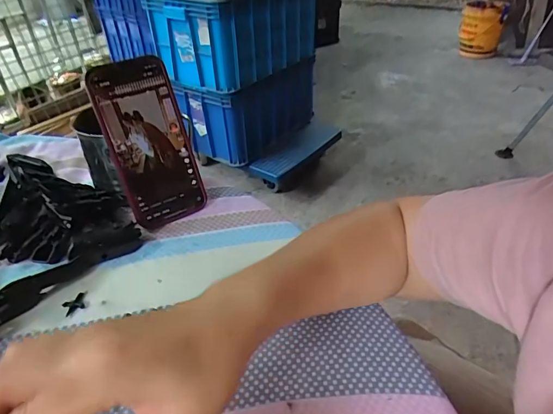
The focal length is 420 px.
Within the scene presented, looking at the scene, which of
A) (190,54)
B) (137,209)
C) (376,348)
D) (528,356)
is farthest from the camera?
(190,54)

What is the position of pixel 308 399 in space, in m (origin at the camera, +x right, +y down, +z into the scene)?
(0.021, 0.127, 0.281)

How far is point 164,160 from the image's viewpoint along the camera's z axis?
431 mm

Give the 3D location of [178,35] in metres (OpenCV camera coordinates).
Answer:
(-0.376, -0.663, 1.634)

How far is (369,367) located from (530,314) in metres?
0.109

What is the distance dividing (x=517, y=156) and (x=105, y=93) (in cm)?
221.8

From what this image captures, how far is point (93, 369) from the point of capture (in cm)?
17.9

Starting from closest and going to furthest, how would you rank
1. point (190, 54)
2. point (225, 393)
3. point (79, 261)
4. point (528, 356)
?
point (225, 393), point (528, 356), point (79, 261), point (190, 54)

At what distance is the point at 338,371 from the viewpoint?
0.977ft

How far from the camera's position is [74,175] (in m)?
0.513

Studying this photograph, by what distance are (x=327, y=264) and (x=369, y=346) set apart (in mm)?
77

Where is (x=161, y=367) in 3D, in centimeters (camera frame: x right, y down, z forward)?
(-5.1, 7.1, 18.7)

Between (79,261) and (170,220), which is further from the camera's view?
(170,220)

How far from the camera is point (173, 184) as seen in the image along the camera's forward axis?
43.9cm

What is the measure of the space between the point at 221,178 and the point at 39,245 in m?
1.571

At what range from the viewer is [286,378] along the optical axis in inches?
11.62

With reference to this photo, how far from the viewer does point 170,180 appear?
1.433 feet

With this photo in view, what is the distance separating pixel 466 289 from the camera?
29.7 cm

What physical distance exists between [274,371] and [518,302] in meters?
0.168

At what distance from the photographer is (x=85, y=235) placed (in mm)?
396

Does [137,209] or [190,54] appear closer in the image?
[137,209]

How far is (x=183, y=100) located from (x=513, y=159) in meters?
1.632
